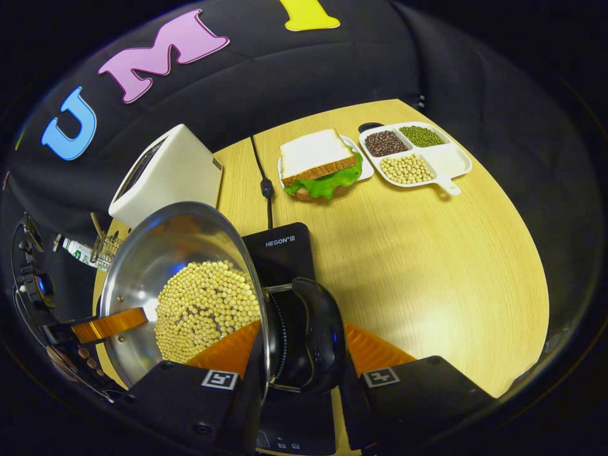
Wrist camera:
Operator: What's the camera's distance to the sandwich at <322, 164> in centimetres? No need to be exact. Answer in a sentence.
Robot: Measured from the camera, the sandwich at <322, 164> is 24 centimetres away.
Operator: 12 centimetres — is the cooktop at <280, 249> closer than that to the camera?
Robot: No
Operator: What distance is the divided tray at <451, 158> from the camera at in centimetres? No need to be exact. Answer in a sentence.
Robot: The camera sees the divided tray at <451, 158> at a depth of 22 centimetres.
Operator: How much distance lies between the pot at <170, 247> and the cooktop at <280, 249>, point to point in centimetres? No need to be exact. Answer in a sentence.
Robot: distance from the pot at <170, 247> to the cooktop at <280, 249> is roughly 14 centimetres
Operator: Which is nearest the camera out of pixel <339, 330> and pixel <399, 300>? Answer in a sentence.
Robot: Depth-wise, of pixel <339, 330> and pixel <399, 300>, the nearer is pixel <339, 330>.
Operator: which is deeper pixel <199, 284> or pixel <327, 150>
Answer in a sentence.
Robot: Of pixel <199, 284> and pixel <327, 150>, the one sitting further away is pixel <327, 150>.
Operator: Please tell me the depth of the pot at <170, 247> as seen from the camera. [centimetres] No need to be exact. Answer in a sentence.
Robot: Relative to the camera, the pot at <170, 247> sits at a depth of 21 centimetres.
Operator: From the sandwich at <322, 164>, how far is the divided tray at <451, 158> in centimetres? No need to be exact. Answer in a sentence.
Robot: The direct distance between the sandwich at <322, 164> and the divided tray at <451, 158> works out to 20 centimetres.
